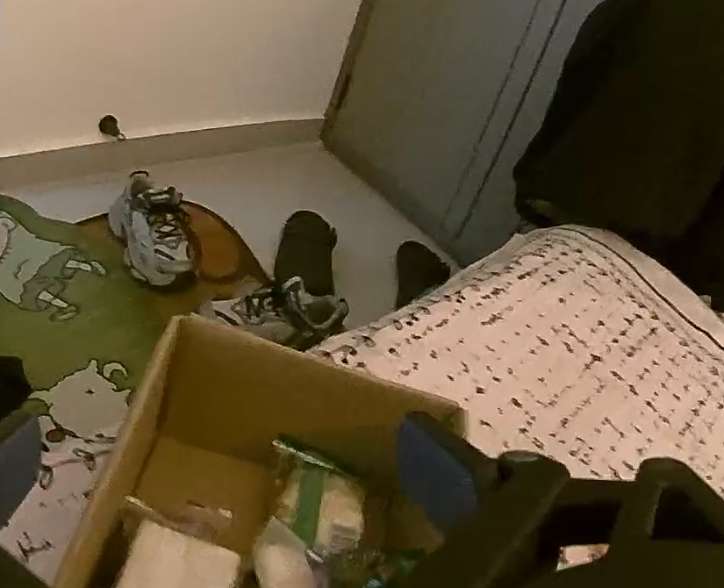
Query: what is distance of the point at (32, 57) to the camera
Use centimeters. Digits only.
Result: 106.1
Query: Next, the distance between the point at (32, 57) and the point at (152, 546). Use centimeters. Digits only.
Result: 110.4
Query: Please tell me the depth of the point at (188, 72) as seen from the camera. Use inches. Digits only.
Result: 52.9
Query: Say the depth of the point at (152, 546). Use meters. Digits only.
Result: 0.265
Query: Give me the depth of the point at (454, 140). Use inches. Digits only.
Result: 59.7
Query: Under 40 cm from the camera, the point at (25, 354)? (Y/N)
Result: N
